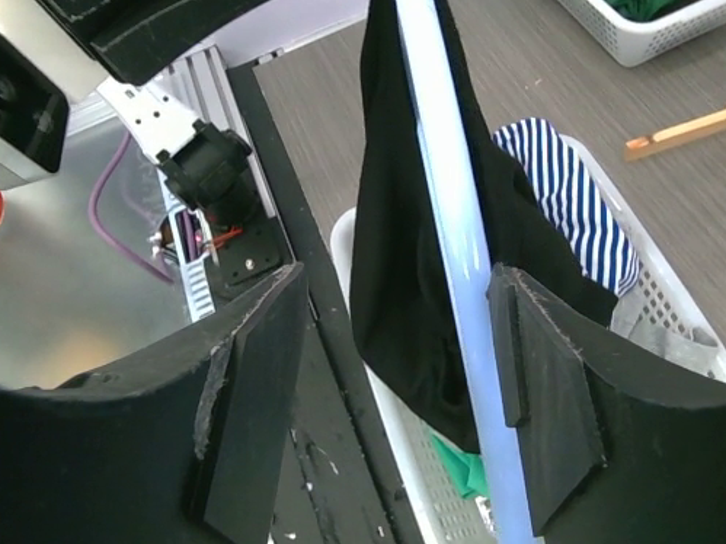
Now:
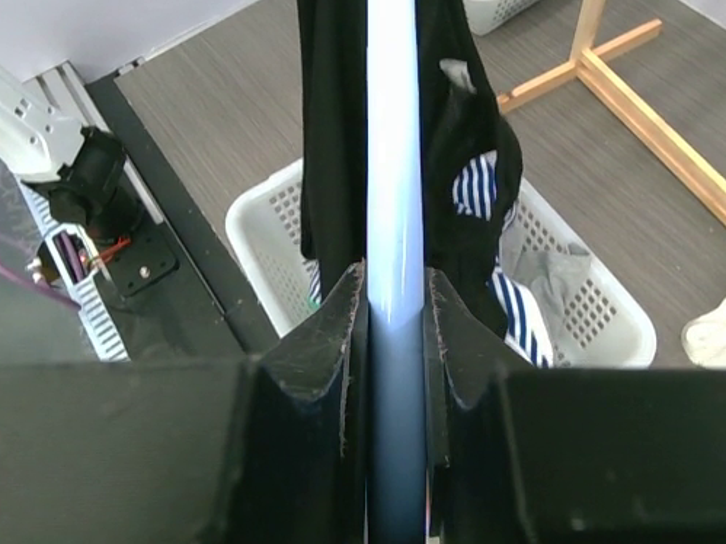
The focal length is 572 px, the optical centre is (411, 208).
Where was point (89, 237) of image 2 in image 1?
[206, 220]
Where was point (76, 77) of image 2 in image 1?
[220, 61]
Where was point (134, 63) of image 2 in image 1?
[274, 53]
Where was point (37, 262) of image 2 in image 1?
[158, 235]
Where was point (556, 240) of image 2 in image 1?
[679, 318]
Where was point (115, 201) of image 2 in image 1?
[234, 189]
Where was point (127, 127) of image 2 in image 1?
[257, 117]
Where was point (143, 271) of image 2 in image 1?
[248, 263]
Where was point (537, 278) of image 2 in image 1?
hidden
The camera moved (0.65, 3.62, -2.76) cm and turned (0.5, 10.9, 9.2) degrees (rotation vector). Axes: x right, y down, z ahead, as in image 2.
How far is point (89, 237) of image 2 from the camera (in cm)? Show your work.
Same point in image 1: (206, 220)
Lens distortion: small
Without the rotation = (206, 220) rotated by (-0.5, -10.9, -9.2) degrees = (78, 271)
Shift in y = 271 − 237 = 34 px
Pixels from centre = 271 − 208 = 63 px
Depth = (focal length × move down − pixels from centre × move ahead) ÷ shift = (572 × 3.62 − 63 × (-2.76)) ÷ 34 = (2070.64 − (-173.88)) ÷ 34 = 2244.52 ÷ 34 = 66.0 cm
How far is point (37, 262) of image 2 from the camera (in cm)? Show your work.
Same point in image 1: (158, 235)
Lens distortion: small
Without the rotation = (158, 235) rotated by (-0.5, -10.9, -9.2) degrees = (24, 297)
Shift in y = 297 − 262 = 35 px
Pixels from centre = 297 − 208 = 89 px
Depth = (focal length × move down − pixels from centre × move ahead) ÷ shift = (572 × 3.62 − 89 × (-2.76)) ÷ 35 = (2070.64 − (-245.64)) ÷ 35 = 2316.28 ÷ 35 = 66.2 cm
